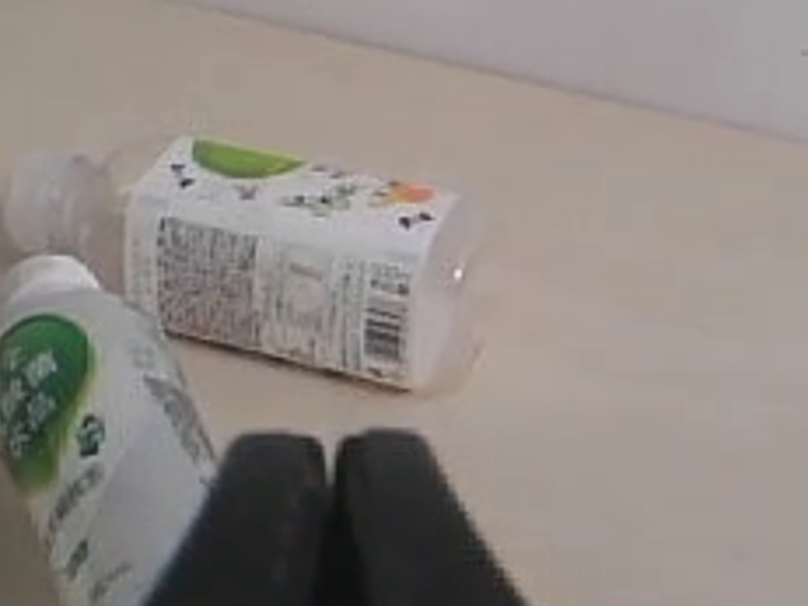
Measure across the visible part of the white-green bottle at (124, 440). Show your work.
Real size: about 5.7 cm
Opposite edges: (17, 482), (197, 413)
Apparent size = sqrt((197 - 17)^2 + (482 - 413)^2) = 193 px
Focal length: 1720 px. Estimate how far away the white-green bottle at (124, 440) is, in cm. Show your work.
Distance = focal length * real size / apparent size = 1720 * 5.7 / 193 = 50.8 cm
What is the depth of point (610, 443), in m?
0.605
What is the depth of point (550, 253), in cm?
71.3
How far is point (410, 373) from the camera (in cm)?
61.2
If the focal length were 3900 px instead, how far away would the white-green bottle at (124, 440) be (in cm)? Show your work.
Distance = focal length * real size / apparent size = 3900 * 5.7 / 193 = 115.2 cm
